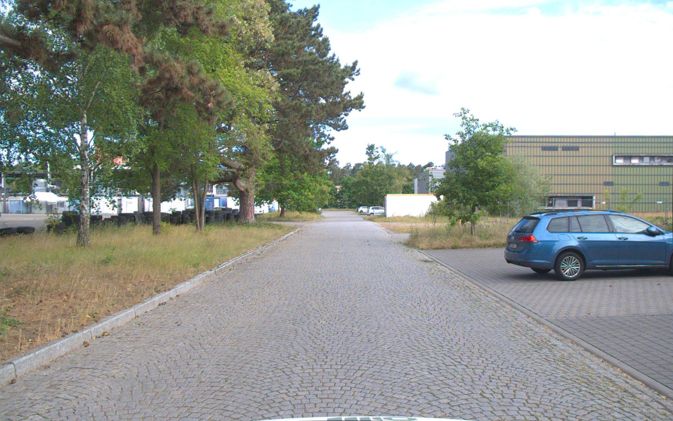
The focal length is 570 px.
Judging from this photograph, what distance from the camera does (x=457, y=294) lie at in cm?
1057

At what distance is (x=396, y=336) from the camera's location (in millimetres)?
6772

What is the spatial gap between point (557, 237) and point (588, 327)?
16.5 feet

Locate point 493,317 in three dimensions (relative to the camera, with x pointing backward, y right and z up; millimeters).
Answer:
(-8450, 2255, -1566)

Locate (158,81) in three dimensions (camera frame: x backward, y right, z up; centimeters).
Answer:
(-1089, -353, 231)

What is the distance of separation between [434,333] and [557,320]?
2.47 metres

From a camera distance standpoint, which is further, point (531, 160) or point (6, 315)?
point (531, 160)

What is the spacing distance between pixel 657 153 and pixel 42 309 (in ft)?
270

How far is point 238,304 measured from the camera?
30.0 ft

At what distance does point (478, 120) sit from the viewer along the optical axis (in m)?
23.4

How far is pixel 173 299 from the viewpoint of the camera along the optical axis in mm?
10104

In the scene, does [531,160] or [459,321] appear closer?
[459,321]

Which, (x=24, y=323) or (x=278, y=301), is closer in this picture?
(x=24, y=323)

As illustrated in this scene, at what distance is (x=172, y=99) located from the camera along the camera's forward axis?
11.7 meters

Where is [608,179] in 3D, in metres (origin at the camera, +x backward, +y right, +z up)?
(-75.32, 35.48, 3.56)

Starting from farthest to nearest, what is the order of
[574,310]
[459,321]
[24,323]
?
[574,310]
[459,321]
[24,323]

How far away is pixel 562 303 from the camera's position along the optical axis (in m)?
9.78

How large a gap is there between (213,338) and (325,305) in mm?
2466

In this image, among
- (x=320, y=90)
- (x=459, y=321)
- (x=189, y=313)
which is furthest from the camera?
(x=320, y=90)

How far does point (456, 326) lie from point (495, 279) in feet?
19.3

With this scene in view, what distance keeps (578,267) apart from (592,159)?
68944 millimetres

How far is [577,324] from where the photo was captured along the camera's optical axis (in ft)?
26.7

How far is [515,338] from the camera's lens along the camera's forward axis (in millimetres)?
7136
